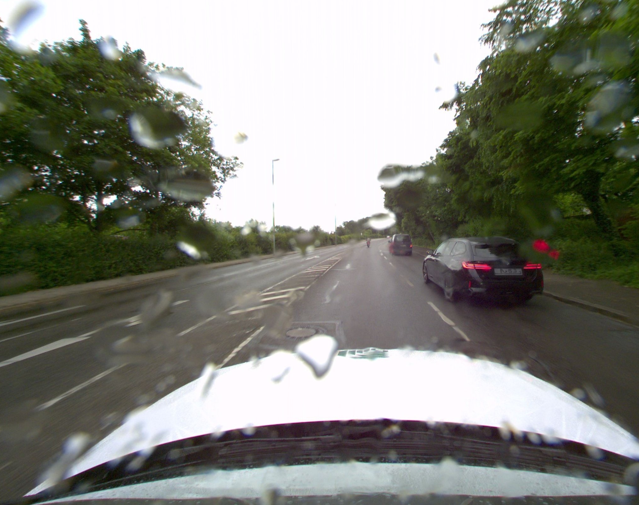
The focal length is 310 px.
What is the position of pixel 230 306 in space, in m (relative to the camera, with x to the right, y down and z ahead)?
(-1.95, 1.19, 7.40)

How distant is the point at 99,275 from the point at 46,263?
223 cm

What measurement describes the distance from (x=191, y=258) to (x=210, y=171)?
6513 millimetres

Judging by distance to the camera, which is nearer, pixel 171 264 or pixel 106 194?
pixel 106 194

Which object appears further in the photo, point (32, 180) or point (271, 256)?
point (271, 256)

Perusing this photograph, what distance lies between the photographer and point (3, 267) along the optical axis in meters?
11.3

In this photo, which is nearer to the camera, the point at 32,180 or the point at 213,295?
the point at 213,295

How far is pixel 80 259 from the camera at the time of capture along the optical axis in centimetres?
1395

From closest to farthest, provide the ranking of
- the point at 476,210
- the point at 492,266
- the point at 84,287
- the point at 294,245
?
the point at 492,266 < the point at 84,287 < the point at 476,210 < the point at 294,245

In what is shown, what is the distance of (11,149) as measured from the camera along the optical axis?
12.4 meters

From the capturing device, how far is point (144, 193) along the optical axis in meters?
19.8

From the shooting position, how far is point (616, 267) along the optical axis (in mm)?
7923

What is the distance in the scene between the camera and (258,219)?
155 feet

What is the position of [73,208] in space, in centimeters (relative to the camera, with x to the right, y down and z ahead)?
(-1093, -201, 1536)

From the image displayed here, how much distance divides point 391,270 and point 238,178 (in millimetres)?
12374

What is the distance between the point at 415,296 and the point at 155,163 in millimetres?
13868

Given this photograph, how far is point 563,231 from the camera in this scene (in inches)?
517

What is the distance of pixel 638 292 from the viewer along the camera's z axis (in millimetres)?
6242

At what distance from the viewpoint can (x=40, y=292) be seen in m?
12.2

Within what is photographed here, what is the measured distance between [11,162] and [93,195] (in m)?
2.90

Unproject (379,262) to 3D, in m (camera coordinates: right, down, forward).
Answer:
(3.73, 0.61, 18.31)

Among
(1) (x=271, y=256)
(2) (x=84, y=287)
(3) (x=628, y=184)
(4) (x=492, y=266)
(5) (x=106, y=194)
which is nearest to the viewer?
(4) (x=492, y=266)

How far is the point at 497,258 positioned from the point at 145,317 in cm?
722
